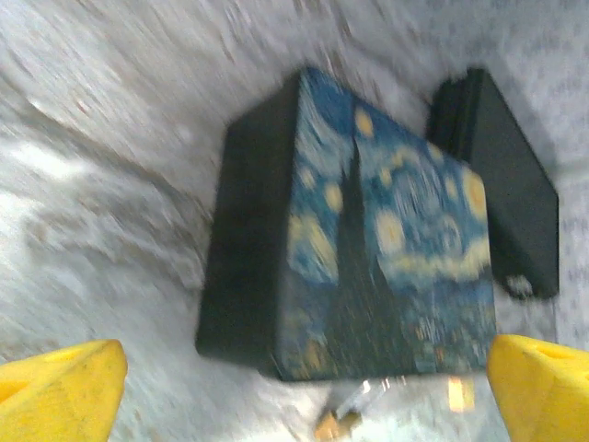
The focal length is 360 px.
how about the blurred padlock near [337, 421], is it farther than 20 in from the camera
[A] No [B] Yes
[A]
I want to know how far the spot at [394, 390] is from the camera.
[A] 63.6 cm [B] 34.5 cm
[B]
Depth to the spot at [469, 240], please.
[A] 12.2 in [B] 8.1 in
[A]
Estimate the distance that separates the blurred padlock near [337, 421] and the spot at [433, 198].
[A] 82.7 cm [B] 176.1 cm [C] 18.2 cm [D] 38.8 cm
[C]
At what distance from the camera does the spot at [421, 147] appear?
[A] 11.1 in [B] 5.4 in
[A]
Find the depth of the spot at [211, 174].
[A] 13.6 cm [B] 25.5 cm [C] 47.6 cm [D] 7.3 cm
[B]
